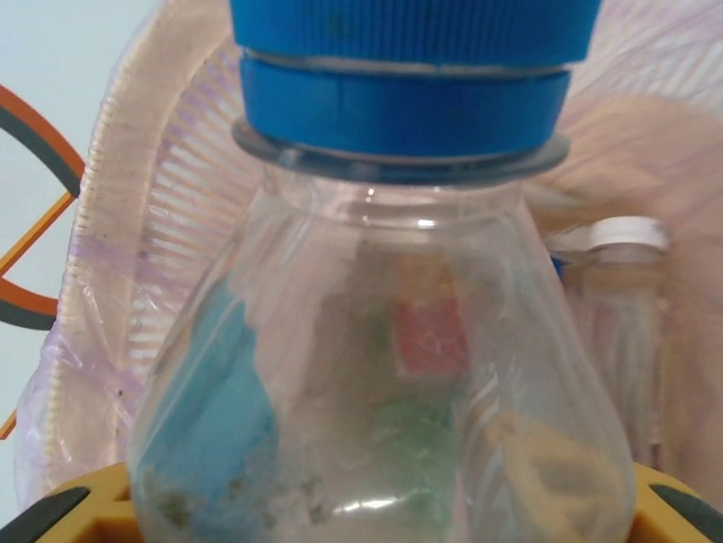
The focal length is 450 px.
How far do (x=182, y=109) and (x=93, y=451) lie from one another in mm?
117

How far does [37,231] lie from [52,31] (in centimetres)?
10.0

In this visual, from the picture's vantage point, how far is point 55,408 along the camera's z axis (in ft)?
0.410

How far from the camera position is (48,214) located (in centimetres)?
22.8

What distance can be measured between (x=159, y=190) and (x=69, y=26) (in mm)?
141

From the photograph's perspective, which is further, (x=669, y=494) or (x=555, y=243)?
(x=555, y=243)

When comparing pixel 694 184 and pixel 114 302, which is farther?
pixel 694 184

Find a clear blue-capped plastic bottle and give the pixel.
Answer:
(384, 375)

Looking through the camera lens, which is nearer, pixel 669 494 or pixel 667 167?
pixel 669 494

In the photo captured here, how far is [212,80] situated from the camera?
164 mm

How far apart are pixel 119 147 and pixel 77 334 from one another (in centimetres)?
6.2

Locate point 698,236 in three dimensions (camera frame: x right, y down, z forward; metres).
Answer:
(0.168, -0.017, 0.216)

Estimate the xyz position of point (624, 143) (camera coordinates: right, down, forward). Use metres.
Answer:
(0.136, -0.065, 0.224)

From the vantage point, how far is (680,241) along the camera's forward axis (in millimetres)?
228

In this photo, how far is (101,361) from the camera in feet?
0.461

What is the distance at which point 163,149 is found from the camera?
0.160m

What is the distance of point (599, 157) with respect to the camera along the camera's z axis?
239 millimetres

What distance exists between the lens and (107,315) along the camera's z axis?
5.70 inches
